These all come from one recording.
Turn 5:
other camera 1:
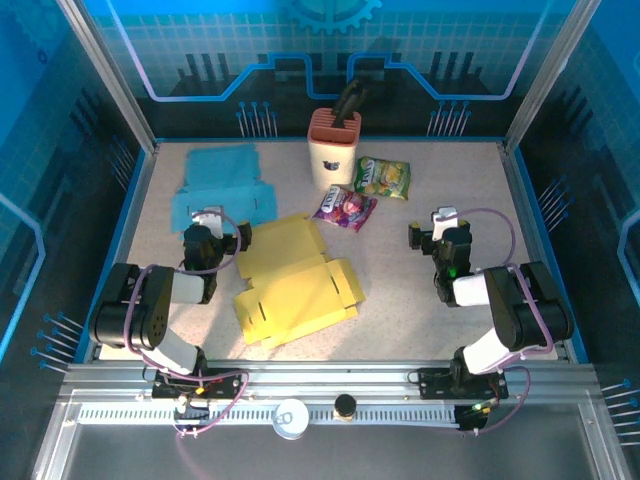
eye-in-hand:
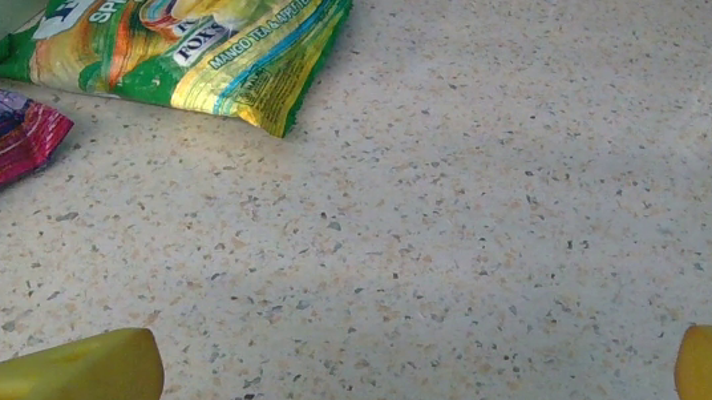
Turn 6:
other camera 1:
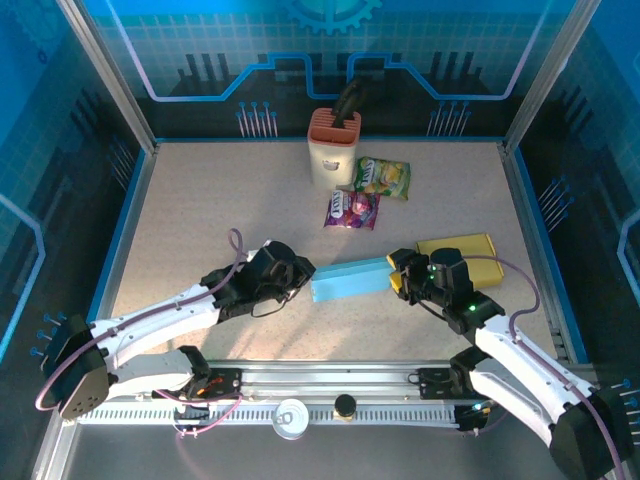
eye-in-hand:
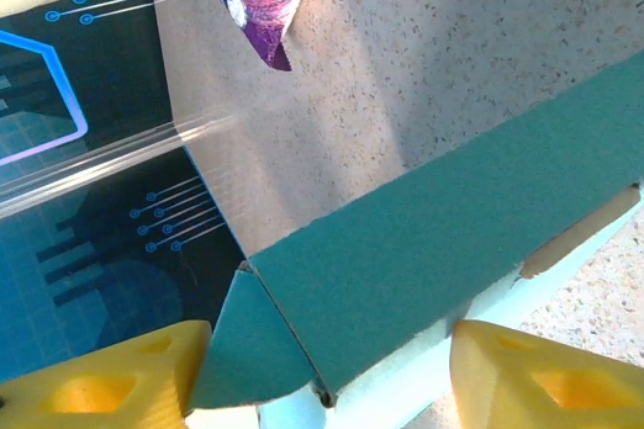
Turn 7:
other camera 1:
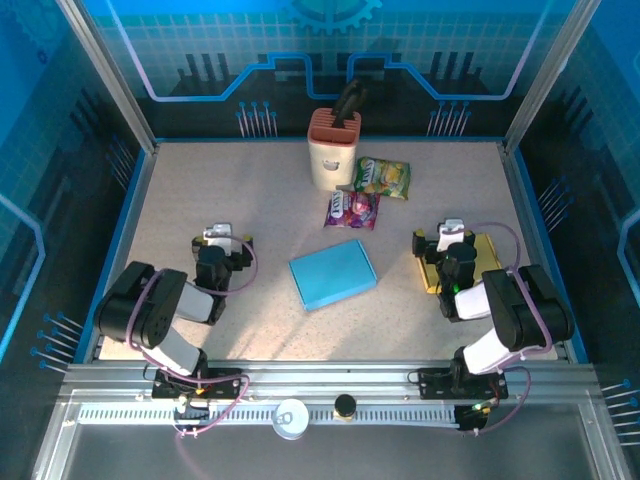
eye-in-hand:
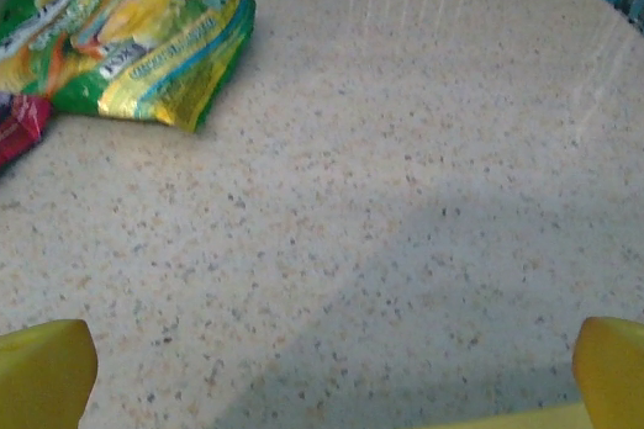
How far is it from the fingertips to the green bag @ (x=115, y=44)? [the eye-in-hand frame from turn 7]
Roughly 22.1 cm.
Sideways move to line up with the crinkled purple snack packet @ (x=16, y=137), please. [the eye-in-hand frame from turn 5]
Around 15.7 cm to the left.
